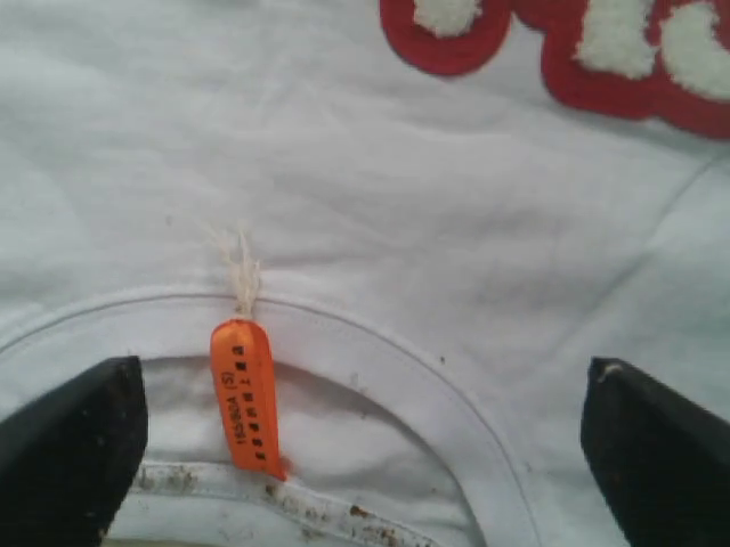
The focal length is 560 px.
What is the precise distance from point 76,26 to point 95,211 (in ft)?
0.178

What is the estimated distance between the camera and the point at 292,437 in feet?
0.559

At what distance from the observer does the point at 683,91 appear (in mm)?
168

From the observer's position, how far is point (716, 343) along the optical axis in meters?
0.171

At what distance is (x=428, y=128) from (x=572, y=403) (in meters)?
0.094

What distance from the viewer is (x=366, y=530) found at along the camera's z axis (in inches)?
6.68

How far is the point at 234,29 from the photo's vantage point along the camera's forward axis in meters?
0.166

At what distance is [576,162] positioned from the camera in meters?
0.168

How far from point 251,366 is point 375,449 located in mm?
48

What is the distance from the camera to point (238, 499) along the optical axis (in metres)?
0.171

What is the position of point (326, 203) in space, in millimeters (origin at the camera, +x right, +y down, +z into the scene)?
(-11, -14, 168)

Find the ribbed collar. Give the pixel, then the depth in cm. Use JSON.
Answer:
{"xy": [365, 348], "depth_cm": 16.9}

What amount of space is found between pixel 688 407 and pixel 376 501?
0.103m

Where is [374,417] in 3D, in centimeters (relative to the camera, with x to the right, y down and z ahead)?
(0.4, 5.1, 17.0)

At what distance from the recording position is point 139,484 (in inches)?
6.70
